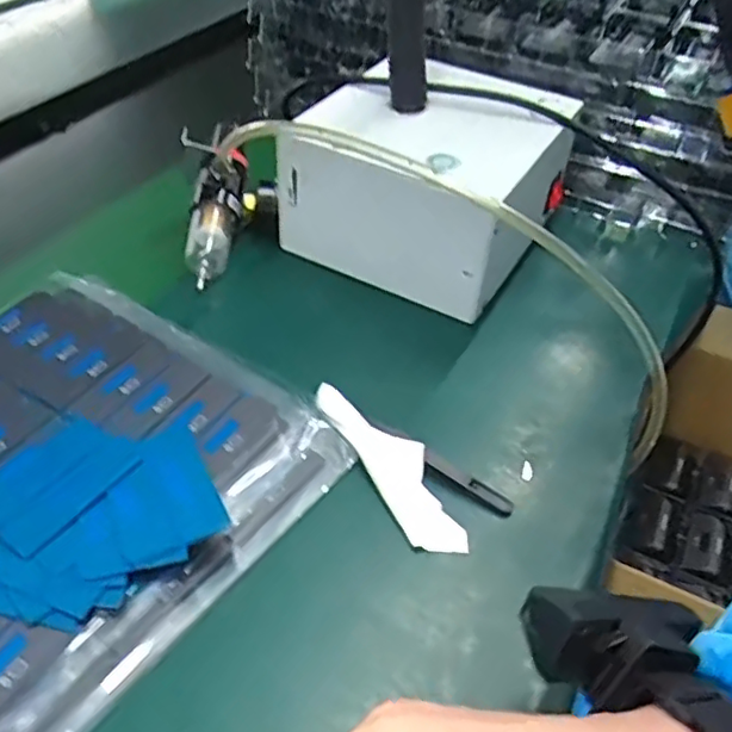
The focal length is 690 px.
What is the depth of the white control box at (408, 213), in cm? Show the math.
Edges: (294, 118), (546, 220)
Actual size: about 21.6 cm
Size in pixels = sqrt((546 - 294)^2 + (220 - 118)^2) = 272 px
Distance from the camera = focal length * actual size / size in pixels = 690 * 21.6 / 272 = 54.8 cm
